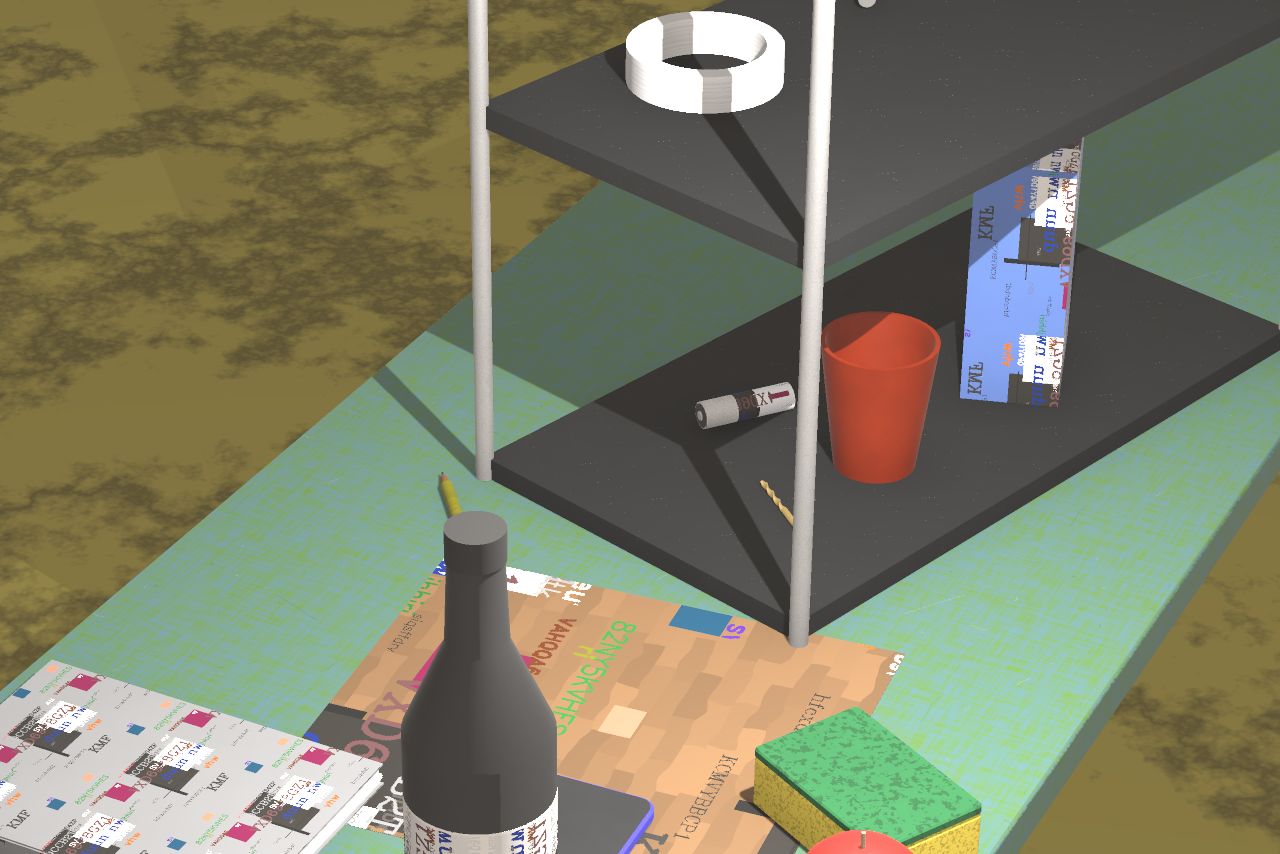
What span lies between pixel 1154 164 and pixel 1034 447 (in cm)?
46.8

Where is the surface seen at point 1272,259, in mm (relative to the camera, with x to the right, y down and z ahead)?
(460, -122, 2486)

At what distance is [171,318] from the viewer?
160.04 inches

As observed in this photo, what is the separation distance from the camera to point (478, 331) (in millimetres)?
2155

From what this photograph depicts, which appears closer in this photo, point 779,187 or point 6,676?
point 779,187

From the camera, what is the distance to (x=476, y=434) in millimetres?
2196

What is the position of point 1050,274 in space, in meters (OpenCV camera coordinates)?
(0.267, -0.099, 2.220)

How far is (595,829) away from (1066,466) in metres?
0.49

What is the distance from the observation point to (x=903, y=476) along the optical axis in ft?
7.18

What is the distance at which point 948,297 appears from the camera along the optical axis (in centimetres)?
240.0

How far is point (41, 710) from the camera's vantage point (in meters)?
1.96

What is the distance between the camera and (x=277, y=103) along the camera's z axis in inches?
180.23

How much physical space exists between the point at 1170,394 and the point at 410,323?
188.4 centimetres

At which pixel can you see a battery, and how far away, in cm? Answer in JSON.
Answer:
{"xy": [745, 405], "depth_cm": 224.0}

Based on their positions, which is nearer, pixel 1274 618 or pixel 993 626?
pixel 993 626

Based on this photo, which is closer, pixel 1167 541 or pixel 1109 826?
pixel 1167 541

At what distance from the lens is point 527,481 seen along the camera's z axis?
218.6cm

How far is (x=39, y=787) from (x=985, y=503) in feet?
2.07
